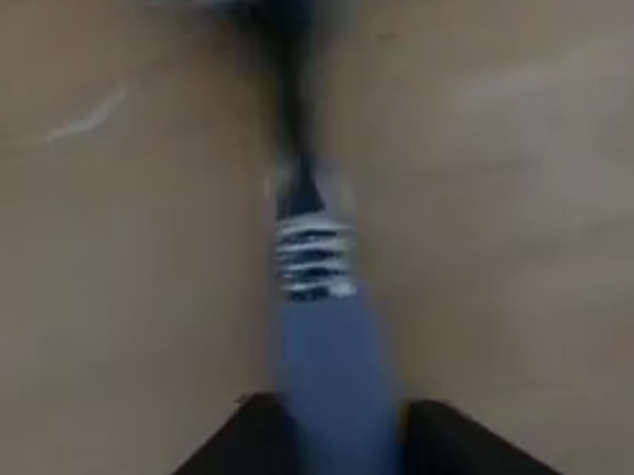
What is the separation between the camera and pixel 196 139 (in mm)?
97

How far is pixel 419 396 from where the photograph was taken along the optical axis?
10.2 centimetres

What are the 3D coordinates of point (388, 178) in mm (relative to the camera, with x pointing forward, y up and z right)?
(98, 7, 8)

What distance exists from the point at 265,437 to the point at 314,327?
0.013 m

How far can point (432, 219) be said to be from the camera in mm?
99

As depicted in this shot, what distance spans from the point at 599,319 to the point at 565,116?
0.025 meters

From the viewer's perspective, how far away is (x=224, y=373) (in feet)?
0.329

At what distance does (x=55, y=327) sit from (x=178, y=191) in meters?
0.022

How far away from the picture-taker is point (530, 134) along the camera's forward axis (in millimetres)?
99

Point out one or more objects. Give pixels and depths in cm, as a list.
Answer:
- shiny silver-bowled metal spoon (337, 342): 9.2 cm

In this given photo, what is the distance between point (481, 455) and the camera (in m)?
0.085

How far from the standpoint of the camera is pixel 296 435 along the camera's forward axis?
0.094 meters

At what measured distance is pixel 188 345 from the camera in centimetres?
10.0

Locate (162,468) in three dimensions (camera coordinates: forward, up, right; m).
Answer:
(0.101, -0.029, -0.019)

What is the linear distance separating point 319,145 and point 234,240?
15mm
